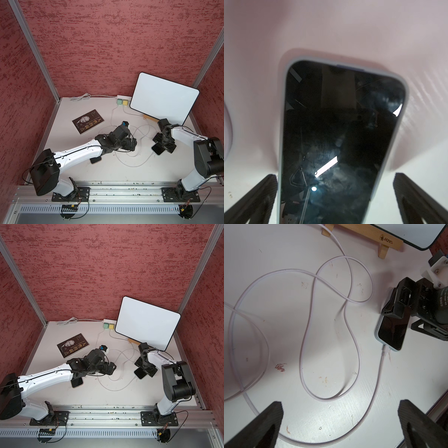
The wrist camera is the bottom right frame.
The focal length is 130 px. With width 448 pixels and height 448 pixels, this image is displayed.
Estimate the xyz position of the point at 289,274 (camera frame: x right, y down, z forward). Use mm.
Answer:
(-90, -113, 250)

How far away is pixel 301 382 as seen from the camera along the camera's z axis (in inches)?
8.68

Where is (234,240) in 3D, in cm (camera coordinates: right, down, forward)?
(-18.0, -16.0, 23.0)

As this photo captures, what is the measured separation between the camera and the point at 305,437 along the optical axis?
8.13 inches

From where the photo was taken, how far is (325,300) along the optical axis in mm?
263

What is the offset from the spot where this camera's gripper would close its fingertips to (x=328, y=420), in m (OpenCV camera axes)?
(-0.016, 0.088, 0.127)

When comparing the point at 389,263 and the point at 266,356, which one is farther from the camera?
the point at 389,263

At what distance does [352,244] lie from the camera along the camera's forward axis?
12.47 inches

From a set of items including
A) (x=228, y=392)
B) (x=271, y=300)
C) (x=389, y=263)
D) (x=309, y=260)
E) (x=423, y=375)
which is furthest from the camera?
(x=389, y=263)

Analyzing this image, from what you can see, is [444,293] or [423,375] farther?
[423,375]

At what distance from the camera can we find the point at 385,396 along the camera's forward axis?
266mm

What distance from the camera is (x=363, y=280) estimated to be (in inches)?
12.07

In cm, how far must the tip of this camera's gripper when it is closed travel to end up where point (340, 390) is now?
15.0

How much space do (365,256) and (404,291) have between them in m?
0.162

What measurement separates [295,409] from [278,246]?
28.7 cm

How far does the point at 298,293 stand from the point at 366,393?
0.231 meters

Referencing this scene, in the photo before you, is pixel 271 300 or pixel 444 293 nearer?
pixel 444 293

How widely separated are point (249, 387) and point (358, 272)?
309 mm

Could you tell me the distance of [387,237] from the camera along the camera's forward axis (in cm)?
28.0

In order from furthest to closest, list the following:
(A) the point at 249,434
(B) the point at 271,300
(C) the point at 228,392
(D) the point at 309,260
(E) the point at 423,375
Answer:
(E) the point at 423,375, (D) the point at 309,260, (B) the point at 271,300, (C) the point at 228,392, (A) the point at 249,434

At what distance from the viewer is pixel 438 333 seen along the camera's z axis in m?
0.231

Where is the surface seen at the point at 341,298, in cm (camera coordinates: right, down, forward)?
(1.3, -7.7, 27.7)

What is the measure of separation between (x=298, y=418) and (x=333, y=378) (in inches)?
3.25

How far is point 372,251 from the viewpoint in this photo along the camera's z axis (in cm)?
33.5

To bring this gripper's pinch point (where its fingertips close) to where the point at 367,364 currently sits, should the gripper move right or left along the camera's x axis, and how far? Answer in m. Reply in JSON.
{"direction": "right", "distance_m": 0.065}

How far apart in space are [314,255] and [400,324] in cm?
25.0

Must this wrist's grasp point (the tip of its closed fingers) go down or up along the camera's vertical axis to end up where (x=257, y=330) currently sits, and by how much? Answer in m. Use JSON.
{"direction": "up", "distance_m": 0.058}
